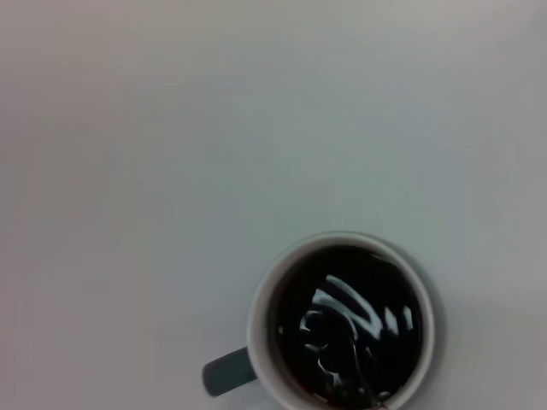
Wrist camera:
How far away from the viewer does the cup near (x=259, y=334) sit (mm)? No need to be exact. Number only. 232
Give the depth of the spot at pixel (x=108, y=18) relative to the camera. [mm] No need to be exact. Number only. 390
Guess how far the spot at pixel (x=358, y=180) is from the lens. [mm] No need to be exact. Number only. 315
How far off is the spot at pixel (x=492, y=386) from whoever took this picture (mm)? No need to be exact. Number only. 274
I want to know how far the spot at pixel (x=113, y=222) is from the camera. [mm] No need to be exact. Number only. 356
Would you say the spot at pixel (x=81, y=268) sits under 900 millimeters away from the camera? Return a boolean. true
